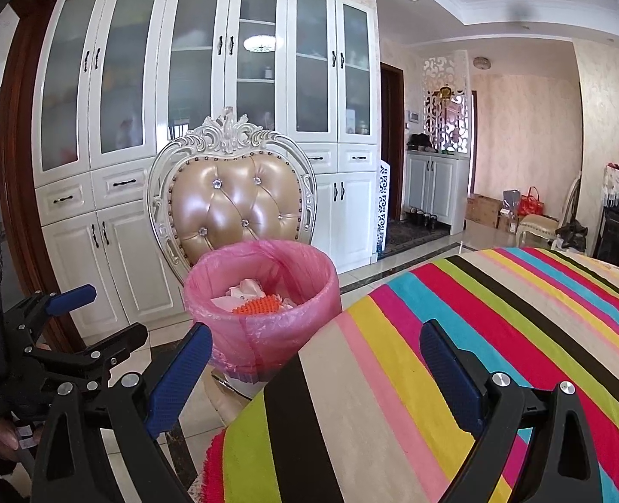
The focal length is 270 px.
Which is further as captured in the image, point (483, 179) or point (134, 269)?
point (483, 179)

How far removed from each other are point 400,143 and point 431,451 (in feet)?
11.547

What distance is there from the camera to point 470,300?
0.370m

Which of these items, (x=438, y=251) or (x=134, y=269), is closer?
(x=134, y=269)

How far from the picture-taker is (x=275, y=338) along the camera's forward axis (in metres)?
0.315

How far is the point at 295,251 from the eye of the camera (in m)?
0.497

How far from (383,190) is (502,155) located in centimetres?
264.7

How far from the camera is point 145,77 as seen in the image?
94.5 cm

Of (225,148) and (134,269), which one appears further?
(134,269)

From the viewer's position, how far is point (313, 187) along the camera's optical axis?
2.886 feet

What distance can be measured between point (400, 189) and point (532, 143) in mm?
2247

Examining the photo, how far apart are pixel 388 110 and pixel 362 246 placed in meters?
2.022

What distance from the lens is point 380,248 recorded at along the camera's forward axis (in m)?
2.376

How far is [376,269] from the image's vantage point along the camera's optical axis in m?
2.197

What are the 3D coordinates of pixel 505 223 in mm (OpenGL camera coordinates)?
(2837, 411, -3064)

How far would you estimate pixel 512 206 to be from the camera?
300.5 cm

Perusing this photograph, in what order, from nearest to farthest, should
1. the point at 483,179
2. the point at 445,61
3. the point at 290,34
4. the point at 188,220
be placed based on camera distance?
the point at 188,220 → the point at 290,34 → the point at 445,61 → the point at 483,179

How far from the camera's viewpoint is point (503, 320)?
0.308 meters

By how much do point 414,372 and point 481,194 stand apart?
4386mm

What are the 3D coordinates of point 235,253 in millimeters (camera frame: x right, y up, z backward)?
(-141, -3, -491)

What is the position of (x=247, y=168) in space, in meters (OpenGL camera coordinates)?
(-0.184, 0.245, -0.741)

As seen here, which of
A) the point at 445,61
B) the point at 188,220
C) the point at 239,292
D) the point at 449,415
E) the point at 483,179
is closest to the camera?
the point at 449,415

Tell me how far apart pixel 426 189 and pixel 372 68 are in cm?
189.9
